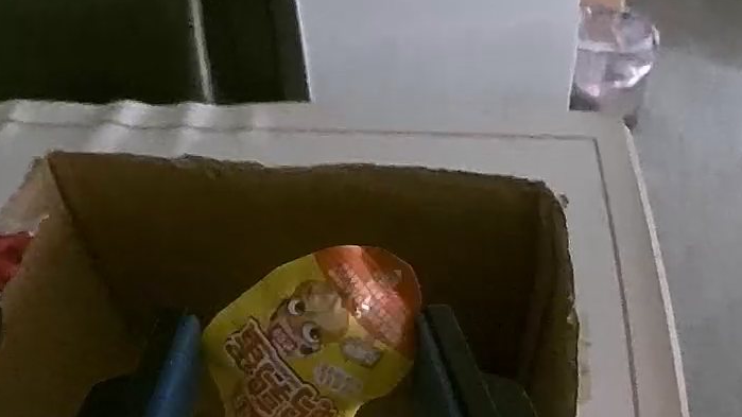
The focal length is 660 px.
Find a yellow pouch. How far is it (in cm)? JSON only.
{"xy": [312, 351], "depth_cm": 10.9}
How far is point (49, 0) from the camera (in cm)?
65.6
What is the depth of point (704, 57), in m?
1.82
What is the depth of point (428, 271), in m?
0.28
